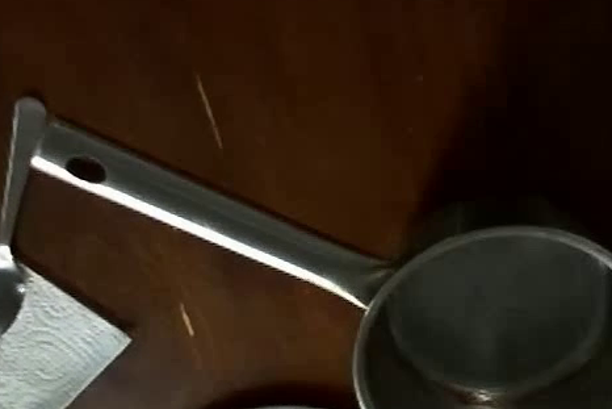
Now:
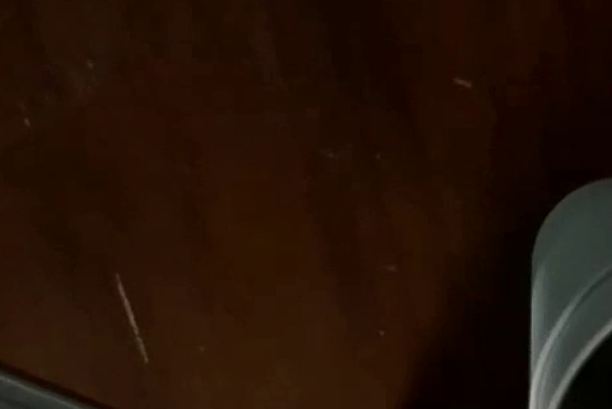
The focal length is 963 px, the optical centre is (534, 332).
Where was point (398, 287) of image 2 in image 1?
[425, 93]
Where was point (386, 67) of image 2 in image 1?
out of view
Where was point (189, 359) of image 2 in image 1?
[256, 146]
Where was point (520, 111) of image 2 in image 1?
out of view
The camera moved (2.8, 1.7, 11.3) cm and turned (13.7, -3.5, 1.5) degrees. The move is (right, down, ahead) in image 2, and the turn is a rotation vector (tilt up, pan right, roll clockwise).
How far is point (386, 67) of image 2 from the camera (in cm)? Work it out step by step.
In image 1: out of view, so can't triangulate
Estimated depth ≈ 36.4 cm
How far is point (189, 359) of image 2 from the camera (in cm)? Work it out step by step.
In image 1: (256, 146)
Lens distortion: small
Without the rotation = (256, 146) rotated by (-13.7, 3.5, -1.5) degrees = (321, 386)
Parallax in x = 321 - 189 = 132 px
Pixels from centre = 321 - 534 = -213 px
Depth = (focal length × move right - pixels from centre × move ahead) / parallax = (963 × 2.8 - (-213) × 11.3) / 132 = (2696.4 - (-2406.9)) / 132 = 5103.3 / 132 = 38.7 cm
